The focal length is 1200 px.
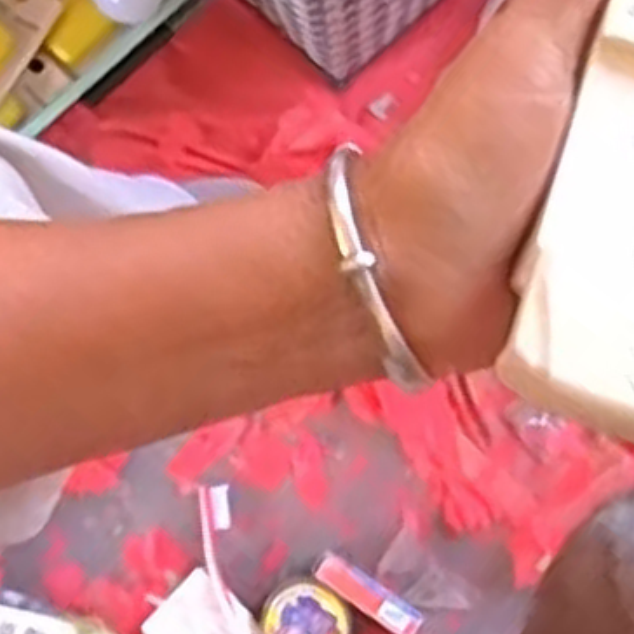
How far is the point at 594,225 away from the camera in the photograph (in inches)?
10.64

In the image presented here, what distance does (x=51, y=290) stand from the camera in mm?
271

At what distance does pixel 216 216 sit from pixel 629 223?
0.312 feet

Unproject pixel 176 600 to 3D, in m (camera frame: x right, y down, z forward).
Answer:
(-0.084, 0.168, 0.746)

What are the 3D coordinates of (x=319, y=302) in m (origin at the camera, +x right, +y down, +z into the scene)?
(0.001, -0.004, 0.279)

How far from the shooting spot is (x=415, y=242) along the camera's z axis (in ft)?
0.886

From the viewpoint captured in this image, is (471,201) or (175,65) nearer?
(471,201)

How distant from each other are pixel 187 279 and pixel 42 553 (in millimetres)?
529

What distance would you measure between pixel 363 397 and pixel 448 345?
46.6 centimetres

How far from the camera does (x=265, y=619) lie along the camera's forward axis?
0.730m

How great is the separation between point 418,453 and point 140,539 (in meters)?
0.178

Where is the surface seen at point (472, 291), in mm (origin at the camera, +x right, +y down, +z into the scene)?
(36, -6, 278)

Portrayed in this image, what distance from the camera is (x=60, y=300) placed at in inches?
10.65

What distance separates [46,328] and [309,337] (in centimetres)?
6.0

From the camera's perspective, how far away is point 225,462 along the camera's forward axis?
753 mm

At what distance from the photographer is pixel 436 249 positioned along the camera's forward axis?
0.270m

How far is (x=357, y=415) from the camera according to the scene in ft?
2.453

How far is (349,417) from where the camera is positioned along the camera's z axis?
75.2cm

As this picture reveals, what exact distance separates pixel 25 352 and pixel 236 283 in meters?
0.049
